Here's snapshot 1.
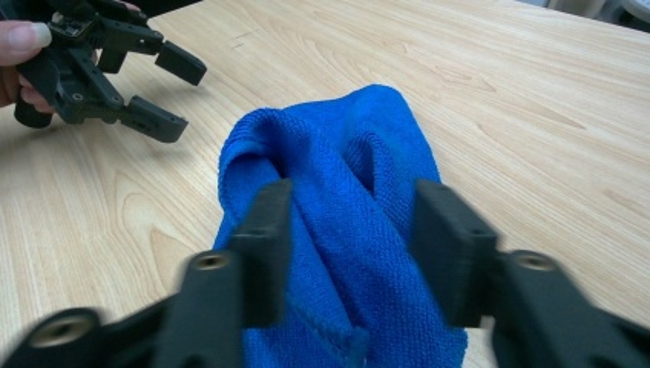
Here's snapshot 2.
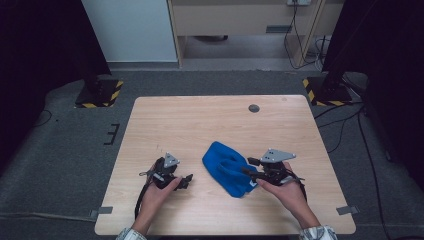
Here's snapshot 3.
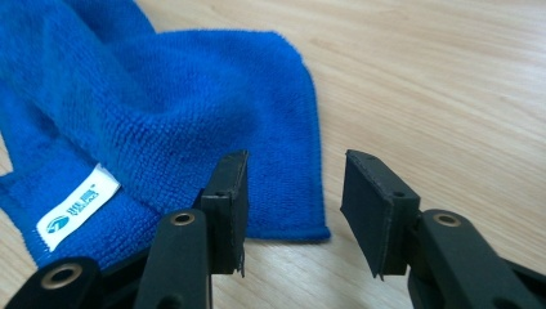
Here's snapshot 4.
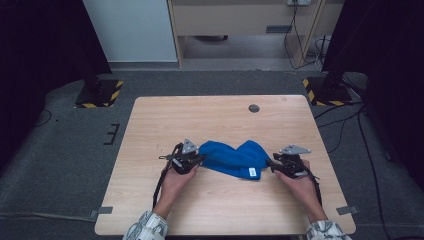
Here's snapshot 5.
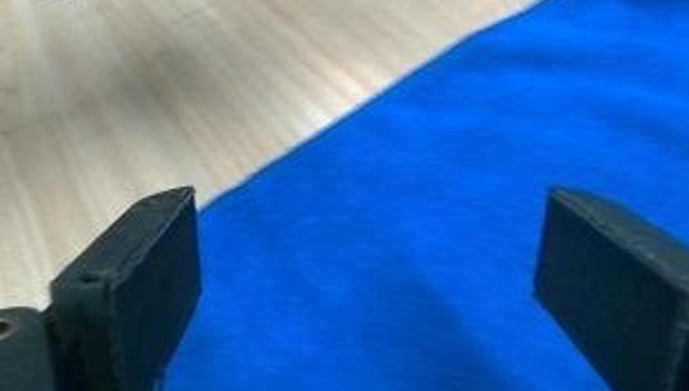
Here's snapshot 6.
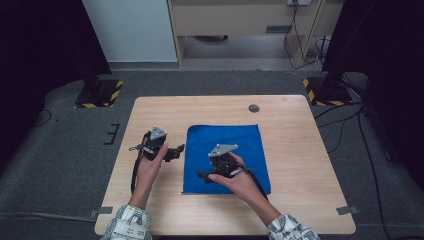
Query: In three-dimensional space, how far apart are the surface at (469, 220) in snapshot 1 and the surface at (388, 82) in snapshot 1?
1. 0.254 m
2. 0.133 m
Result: 1
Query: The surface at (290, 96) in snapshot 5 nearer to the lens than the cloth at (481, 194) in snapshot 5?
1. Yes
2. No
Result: 2
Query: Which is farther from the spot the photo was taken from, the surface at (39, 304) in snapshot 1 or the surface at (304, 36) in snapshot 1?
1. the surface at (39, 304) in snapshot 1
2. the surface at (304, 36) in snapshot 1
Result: 2
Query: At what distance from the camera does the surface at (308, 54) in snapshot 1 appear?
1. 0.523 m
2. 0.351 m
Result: 2
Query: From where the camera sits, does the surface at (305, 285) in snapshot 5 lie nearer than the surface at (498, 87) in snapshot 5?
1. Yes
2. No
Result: 1
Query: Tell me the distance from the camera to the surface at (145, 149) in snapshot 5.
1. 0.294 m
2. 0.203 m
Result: 2
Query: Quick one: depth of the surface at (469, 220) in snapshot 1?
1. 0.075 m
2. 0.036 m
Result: 1
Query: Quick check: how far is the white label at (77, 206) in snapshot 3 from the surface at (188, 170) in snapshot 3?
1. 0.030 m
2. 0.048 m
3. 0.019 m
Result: 2
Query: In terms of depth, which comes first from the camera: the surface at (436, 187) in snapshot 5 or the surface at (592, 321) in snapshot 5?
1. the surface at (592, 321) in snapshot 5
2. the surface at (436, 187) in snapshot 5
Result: 1
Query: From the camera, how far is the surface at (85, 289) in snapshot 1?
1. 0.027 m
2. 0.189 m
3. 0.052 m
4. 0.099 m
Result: 2
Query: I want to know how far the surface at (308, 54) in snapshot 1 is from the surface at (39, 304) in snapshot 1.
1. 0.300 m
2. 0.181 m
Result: 1
